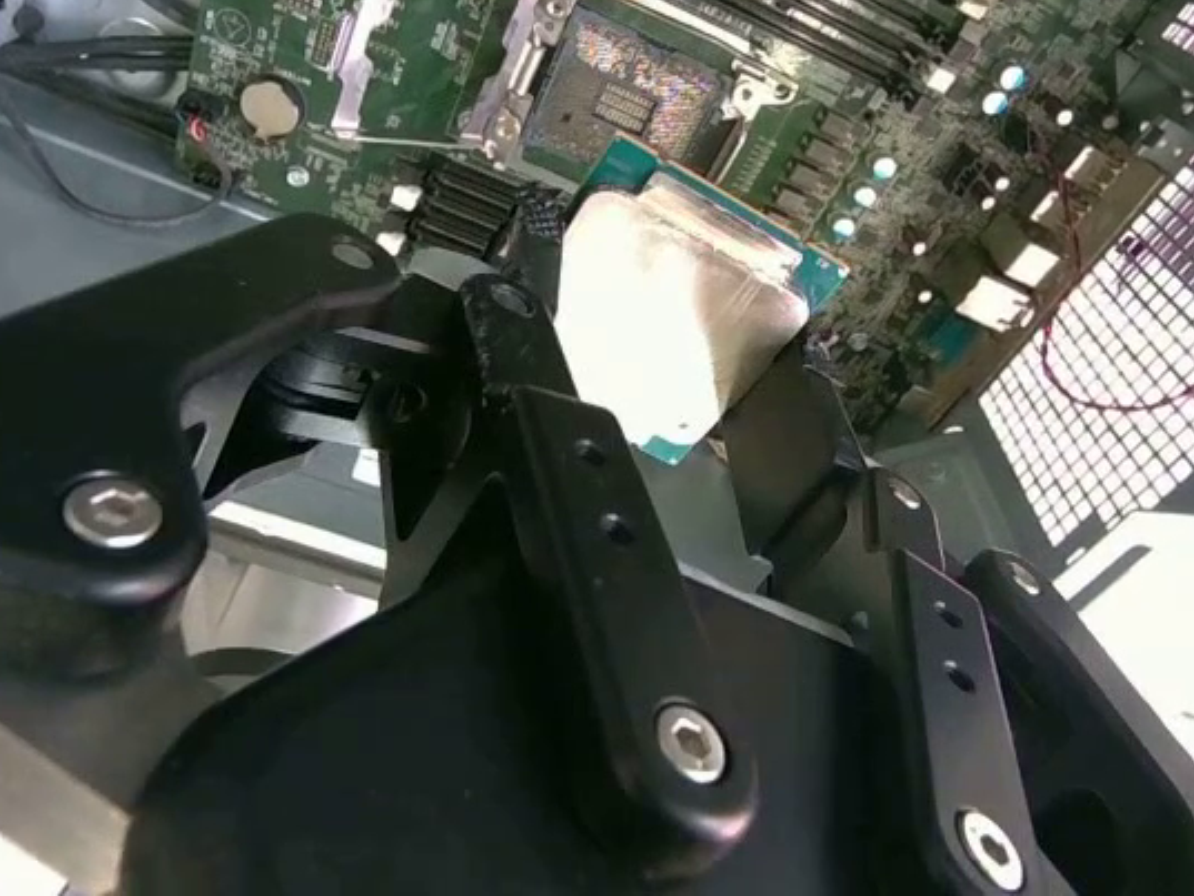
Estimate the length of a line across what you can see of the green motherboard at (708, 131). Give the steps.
Actual span ≈ 32.7 cm
Opposite edges: (199, 131), (1123, 131)
Span in the image = 1123 − 199 = 924 px
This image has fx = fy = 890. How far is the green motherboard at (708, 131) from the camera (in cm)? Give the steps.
Depth = focal length × actual span ÷ span in the image = 890 × 32.7 ÷ 924 = 31.5 cm
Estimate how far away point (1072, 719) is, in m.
0.097
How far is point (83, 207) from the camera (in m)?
0.288
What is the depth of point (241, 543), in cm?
22.4
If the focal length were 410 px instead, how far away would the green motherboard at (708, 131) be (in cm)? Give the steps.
Depth = focal length × actual span ÷ span in the image = 410 × 32.7 ÷ 924 = 14.5 cm
